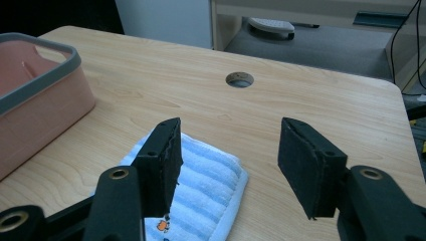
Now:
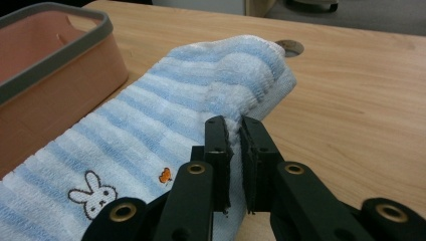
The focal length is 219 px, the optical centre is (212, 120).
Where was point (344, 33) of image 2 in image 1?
[286, 68]
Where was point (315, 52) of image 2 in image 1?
[263, 84]
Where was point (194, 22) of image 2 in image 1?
[160, 53]
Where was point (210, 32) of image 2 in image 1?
[174, 63]
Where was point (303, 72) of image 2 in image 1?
[252, 101]
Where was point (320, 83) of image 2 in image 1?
[264, 111]
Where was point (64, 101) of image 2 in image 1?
[30, 130]
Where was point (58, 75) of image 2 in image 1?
[25, 106]
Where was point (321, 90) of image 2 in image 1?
[265, 117]
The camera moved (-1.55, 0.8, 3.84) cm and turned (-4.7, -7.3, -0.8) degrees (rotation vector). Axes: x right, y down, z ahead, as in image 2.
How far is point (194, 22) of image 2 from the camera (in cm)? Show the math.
In image 1: (160, 53)
Lens distortion: small
Without the rotation = (160, 53) rotated by (4.7, 7.3, 0.8) degrees = (189, 34)
Parallax in y = 34 - 22 = 12 px
Pixels from centre = 34 - 120 = -86 px
Depth = (focal length · move down - pixels from centre · move ahead) / parallax = (219 · 0.8 - (-86) · 3.84) / 12 = (175.2 - (-330.24)) / 12 = 505.44 / 12 = 42.1 cm
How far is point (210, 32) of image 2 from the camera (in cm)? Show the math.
In image 1: (174, 63)
Lens distortion: small
Without the rotation = (174, 63) rotated by (4.7, 7.3, 0.8) degrees = (203, 44)
Parallax in y = 44 - 32 = 12 px
Pixels from centre = 44 - 120 = -76 px
Depth = (focal length · move down - pixels from centre · move ahead) / parallax = (219 · 0.8 - (-76) · 3.84) / 12 = (175.2 - (-291.84)) / 12 = 467.04 / 12 = 38.9 cm
